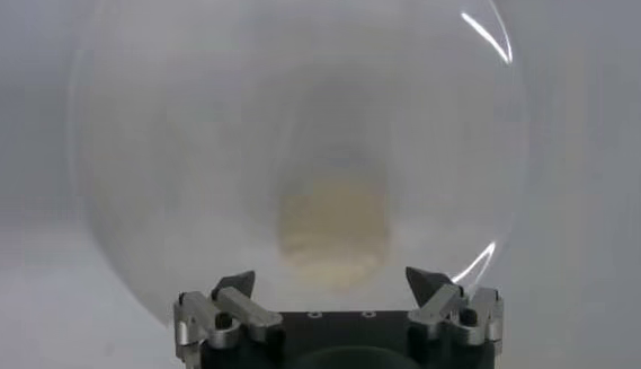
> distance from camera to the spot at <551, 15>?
Roughly 31.0 centimetres
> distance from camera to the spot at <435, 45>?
Roughly 27.4 centimetres
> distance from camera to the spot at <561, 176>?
Roughly 32.6 centimetres
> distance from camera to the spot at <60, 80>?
Roughly 22.5 centimetres
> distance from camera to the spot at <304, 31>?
Roughly 25.3 centimetres
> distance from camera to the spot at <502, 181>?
Roughly 29.4 centimetres
